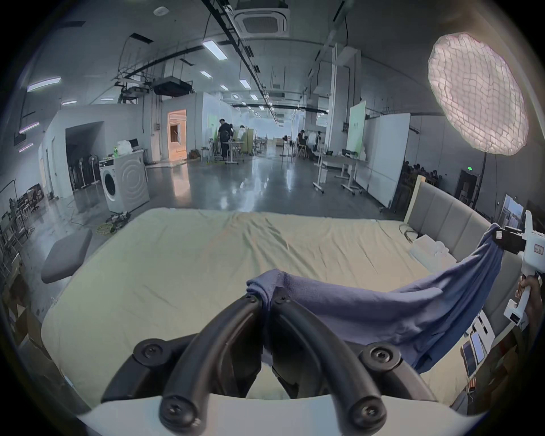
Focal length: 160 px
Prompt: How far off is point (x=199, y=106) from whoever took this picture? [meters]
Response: Approximately 5.19 meters.

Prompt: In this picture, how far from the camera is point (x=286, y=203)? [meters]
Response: Its depth is about 2.46 meters.

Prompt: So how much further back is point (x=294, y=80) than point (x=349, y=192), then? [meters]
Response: It's 2.16 meters deeper.

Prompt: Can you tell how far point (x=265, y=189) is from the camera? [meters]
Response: Estimated at 2.99 meters.

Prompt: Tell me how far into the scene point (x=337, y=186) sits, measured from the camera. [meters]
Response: 3.57 meters.

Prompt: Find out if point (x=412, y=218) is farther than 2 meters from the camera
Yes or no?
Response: No.

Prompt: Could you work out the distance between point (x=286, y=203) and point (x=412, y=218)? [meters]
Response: The distance is about 1.77 meters.

